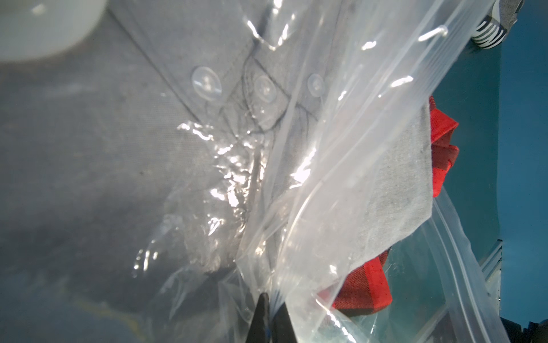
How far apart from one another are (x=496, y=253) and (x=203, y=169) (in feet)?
2.250

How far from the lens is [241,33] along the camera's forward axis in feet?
0.238

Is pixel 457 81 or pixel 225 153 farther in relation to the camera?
pixel 457 81

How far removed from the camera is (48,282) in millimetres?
63

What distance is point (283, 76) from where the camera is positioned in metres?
0.082

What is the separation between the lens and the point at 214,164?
0.252ft

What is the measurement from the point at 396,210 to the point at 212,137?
5.30 inches

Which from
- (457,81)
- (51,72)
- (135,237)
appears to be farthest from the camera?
(457,81)

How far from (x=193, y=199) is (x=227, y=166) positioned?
0.060 ft

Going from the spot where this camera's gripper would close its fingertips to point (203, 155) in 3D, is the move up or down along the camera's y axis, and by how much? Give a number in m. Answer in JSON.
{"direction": "up", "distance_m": 0.057}

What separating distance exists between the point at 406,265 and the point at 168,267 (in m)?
0.261

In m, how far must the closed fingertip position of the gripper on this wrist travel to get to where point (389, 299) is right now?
0.124

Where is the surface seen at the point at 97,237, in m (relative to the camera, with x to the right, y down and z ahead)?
(-0.061, 0.021, 0.067)

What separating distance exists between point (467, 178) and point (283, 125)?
1.318 feet

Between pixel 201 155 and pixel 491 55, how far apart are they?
54.4 centimetres

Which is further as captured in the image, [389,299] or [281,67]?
[389,299]

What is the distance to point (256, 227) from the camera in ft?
0.313

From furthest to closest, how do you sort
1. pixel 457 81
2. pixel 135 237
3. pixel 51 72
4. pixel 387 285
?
pixel 457 81 > pixel 387 285 > pixel 135 237 > pixel 51 72

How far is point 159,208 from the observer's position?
0.074 m

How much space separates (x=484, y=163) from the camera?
0.366m

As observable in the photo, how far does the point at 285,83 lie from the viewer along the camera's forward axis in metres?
0.083

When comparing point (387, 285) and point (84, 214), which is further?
point (387, 285)

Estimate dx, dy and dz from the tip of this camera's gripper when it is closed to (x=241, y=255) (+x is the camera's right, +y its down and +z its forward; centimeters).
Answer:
(-1.5, -1.2, 0.1)

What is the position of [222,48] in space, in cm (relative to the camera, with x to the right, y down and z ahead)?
(-1.8, -4.3, 7.1)

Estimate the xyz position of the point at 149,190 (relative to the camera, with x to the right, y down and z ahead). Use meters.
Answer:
(-0.045, 0.006, 0.071)

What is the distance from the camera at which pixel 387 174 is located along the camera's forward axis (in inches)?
5.13

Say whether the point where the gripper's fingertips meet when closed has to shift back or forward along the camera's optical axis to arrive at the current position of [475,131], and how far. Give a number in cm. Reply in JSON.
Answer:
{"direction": "forward", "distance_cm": 23.3}
